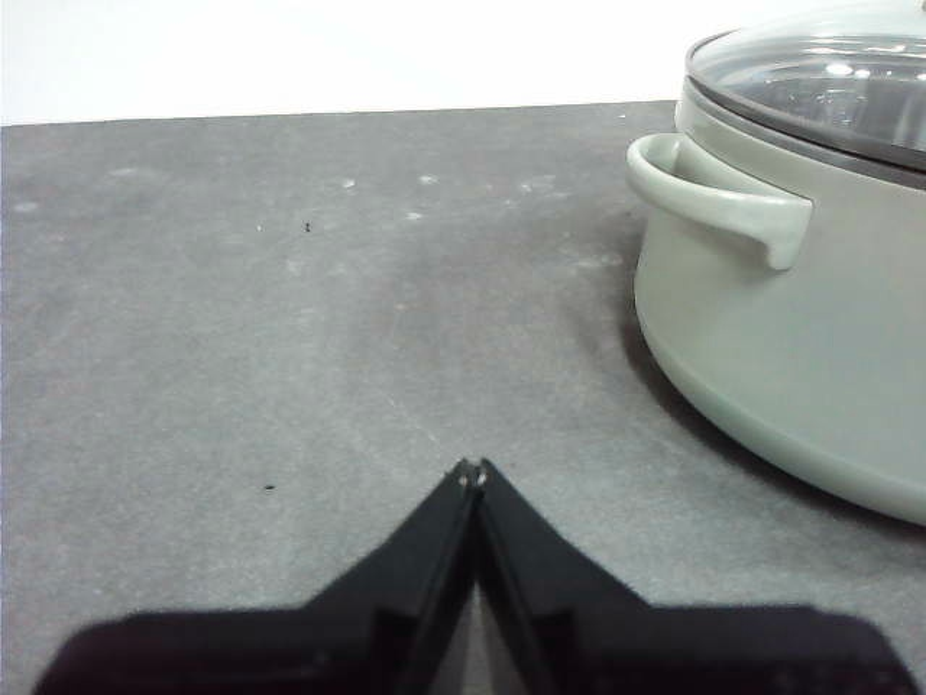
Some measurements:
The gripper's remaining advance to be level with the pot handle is 9 centimeters.
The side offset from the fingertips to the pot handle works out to 8 centimeters to the right.
